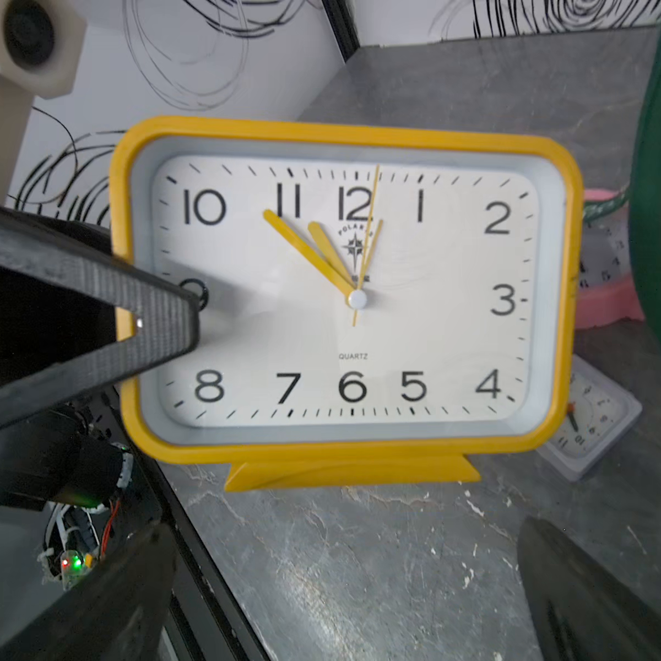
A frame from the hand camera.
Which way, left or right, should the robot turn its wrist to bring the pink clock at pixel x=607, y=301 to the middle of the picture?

right

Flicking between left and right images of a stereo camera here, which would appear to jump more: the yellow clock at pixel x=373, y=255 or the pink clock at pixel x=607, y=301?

the yellow clock

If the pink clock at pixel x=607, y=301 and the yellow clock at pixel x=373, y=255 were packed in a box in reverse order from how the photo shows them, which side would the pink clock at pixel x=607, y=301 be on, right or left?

left

